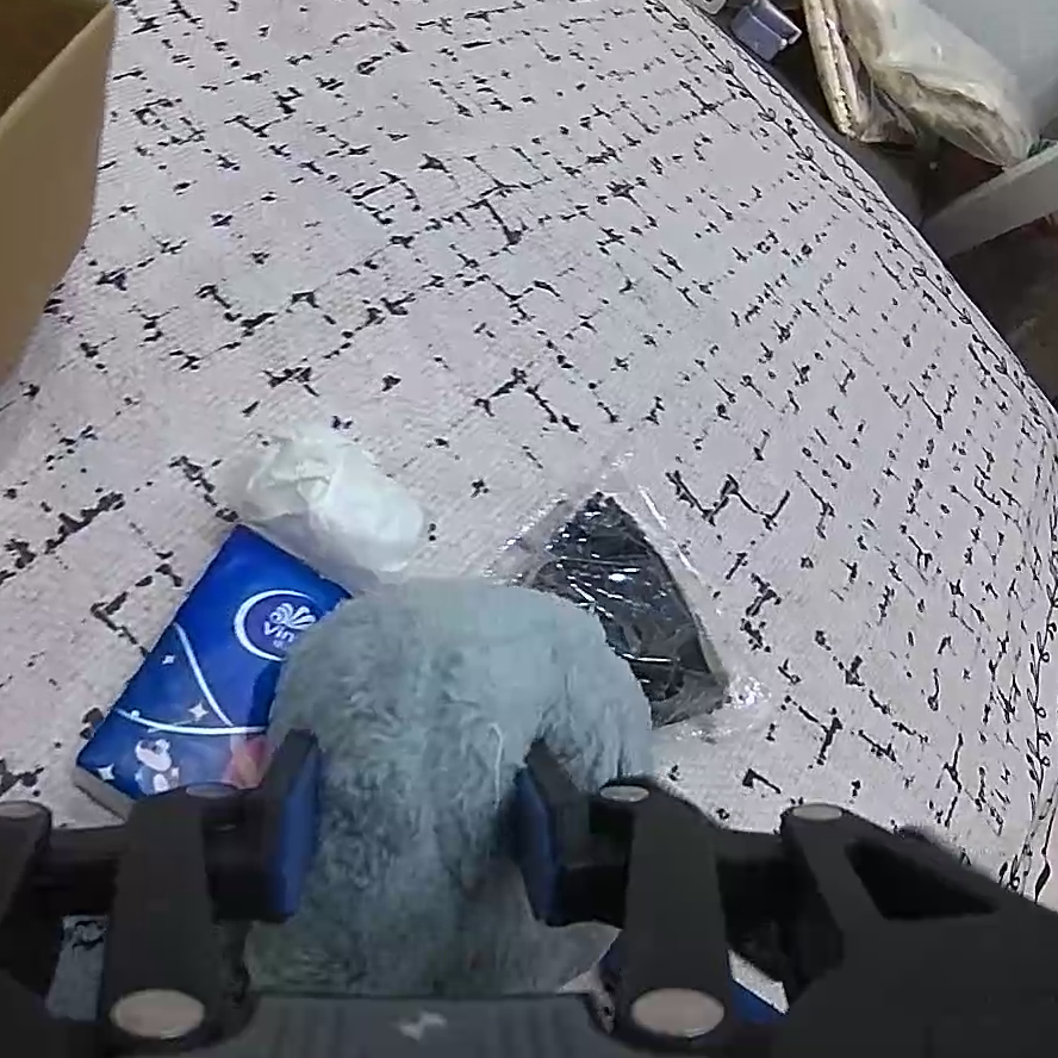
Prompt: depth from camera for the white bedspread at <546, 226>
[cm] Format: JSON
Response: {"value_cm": 32.0}

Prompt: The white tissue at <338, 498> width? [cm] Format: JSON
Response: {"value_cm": 2.7}

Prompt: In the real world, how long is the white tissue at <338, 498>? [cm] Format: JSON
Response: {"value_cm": 4.1}

